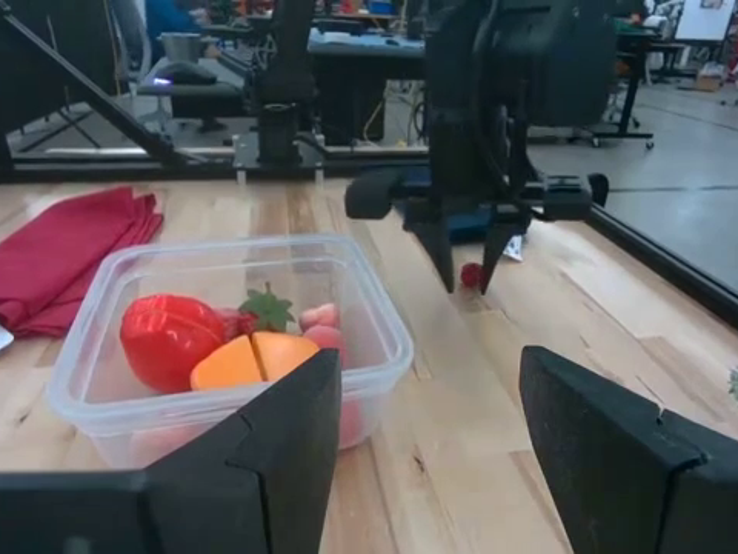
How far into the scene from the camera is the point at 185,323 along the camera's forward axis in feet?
0.977

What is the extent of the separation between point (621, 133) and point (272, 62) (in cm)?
445.0

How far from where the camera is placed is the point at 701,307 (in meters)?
0.437

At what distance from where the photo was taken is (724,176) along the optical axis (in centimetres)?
361.0

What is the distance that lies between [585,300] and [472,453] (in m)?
0.219

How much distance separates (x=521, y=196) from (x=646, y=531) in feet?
1.096

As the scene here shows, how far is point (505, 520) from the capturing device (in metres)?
0.247

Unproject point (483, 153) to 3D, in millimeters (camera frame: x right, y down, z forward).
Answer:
(80, -87, 348)

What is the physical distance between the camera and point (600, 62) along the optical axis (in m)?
0.273

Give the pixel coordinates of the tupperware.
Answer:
(237,347)

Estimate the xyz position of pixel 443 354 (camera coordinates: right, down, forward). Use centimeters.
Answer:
(5.5, 5.7, 36.5)

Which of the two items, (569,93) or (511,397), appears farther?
(511,397)

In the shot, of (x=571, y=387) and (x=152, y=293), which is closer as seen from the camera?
(x=571, y=387)

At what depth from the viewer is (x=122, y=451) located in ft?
0.737

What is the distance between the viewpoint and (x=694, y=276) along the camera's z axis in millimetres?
453

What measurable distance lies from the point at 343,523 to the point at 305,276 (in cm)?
18.7

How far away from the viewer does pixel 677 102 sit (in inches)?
199.25
